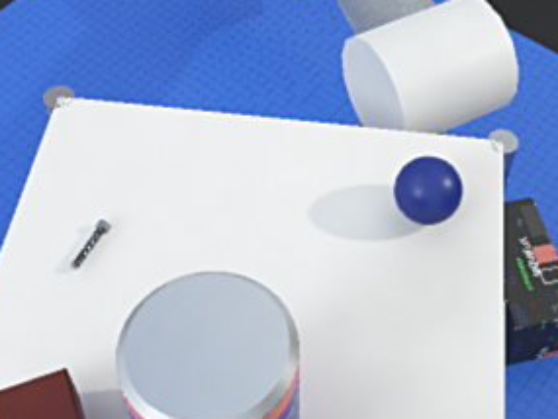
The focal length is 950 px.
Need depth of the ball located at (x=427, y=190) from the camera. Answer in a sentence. The camera is 0.522 meters from the ball located at (x=427, y=190).
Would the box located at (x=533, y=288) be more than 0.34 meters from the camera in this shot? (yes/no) Yes
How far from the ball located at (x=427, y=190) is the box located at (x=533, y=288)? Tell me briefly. ~0.316 meters
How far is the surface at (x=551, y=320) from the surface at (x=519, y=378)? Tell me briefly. approx 0.077 meters
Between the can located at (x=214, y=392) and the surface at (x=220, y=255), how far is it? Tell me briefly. 0.172 meters or so.
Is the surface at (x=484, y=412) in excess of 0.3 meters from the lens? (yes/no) Yes
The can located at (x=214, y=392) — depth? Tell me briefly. Depth: 0.377 meters.
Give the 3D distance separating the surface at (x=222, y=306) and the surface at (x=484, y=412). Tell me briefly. Close to 0.168 meters.
